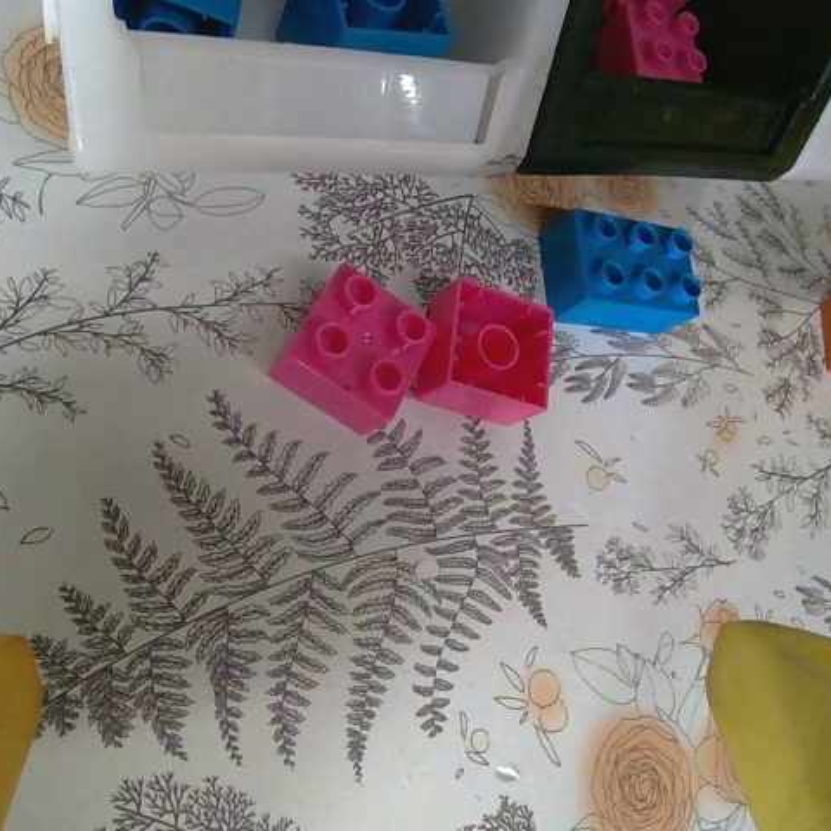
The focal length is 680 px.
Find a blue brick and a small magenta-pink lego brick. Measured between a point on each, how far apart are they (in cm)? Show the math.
Blue brick: pixel (617, 272), depth ≈ 20.9 cm
Small magenta-pink lego brick: pixel (359, 350), depth ≈ 17.1 cm
Gap across the image ≈ 8.5 cm
Depth gap = 20.9 − 17.1 = 3.8 cm
Distance = √(gap across the image² + depth gap²) = √(8.5² + 3.8²) = 9.3 cm
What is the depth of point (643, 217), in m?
0.252
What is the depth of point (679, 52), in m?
0.246
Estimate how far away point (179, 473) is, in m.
0.166
